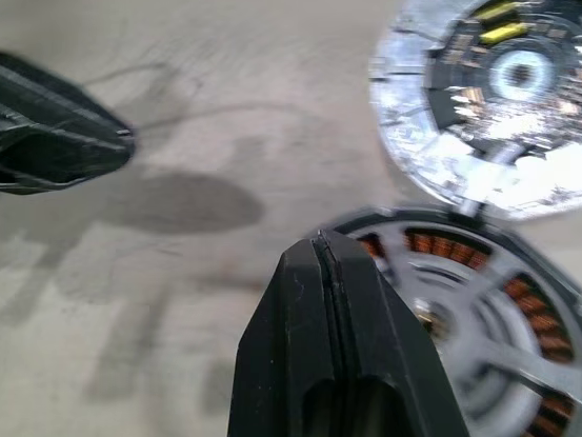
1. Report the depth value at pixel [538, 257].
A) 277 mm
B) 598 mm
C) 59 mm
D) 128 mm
D) 128 mm
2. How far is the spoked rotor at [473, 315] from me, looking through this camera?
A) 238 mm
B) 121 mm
B) 121 mm
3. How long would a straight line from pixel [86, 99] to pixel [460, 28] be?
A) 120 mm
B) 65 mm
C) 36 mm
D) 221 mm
A) 120 mm
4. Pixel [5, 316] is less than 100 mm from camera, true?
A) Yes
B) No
B) No
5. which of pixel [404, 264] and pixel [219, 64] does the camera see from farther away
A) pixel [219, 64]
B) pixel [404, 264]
A) pixel [219, 64]
